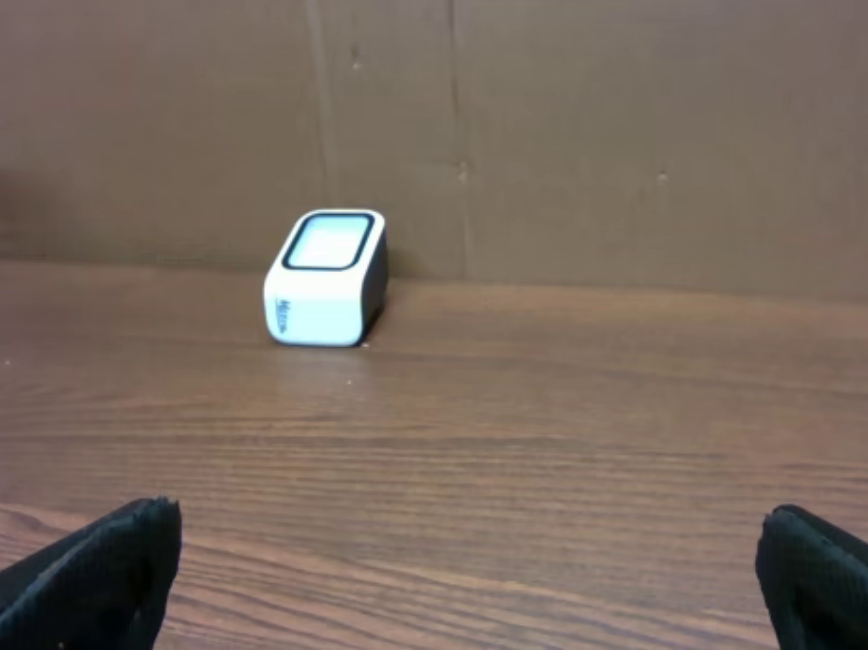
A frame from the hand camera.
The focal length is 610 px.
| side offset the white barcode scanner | Left by 12.3 centimetres. |
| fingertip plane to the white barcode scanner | 41.0 centimetres. |
